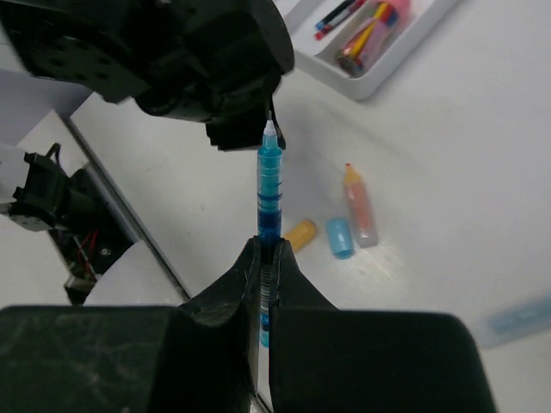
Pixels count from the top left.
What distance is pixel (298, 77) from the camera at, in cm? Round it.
49 cm
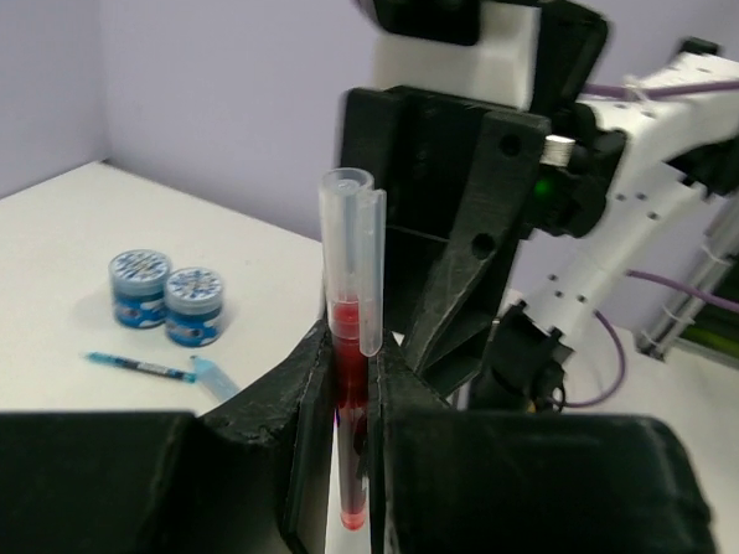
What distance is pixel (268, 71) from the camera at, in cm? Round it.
74 cm
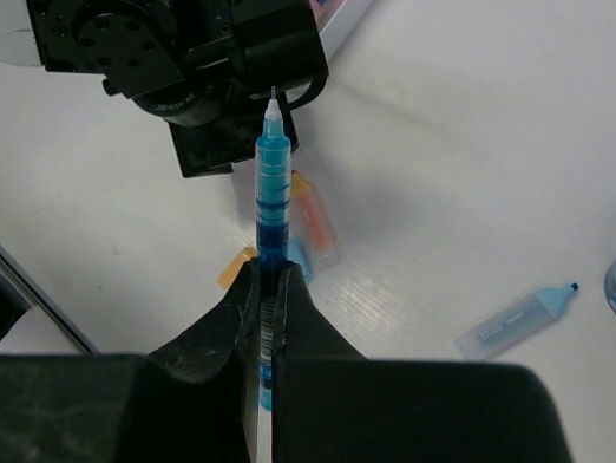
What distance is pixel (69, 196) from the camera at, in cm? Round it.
53 cm
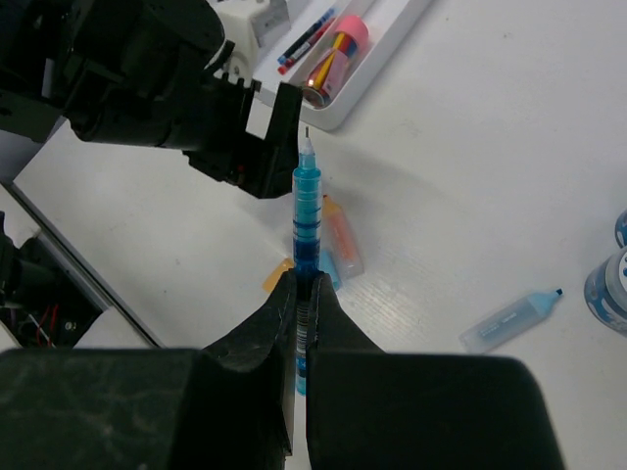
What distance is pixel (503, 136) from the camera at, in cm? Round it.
42 cm
